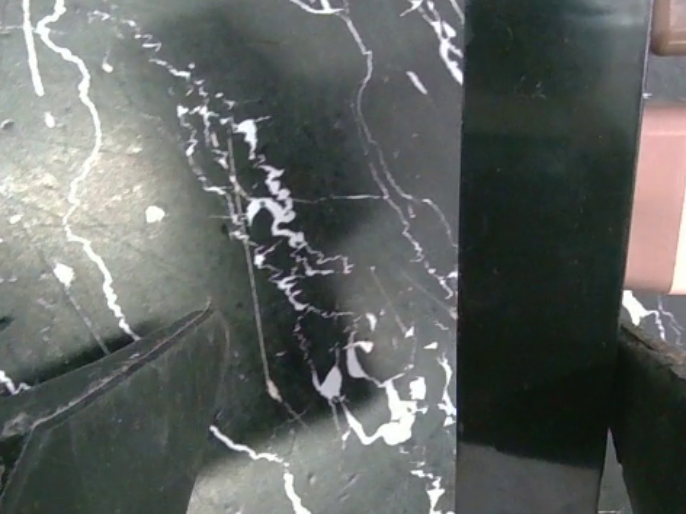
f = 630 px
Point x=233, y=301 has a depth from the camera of 19 cm.
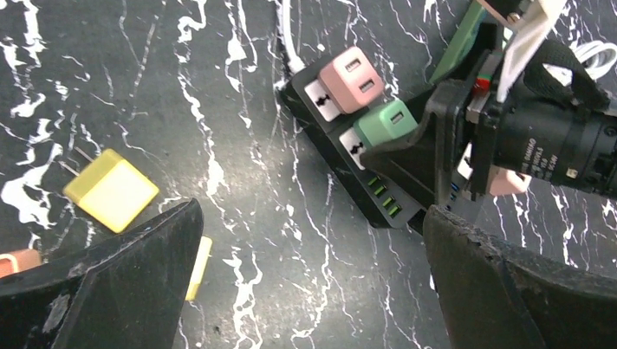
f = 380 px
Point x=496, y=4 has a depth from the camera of 18 cm.
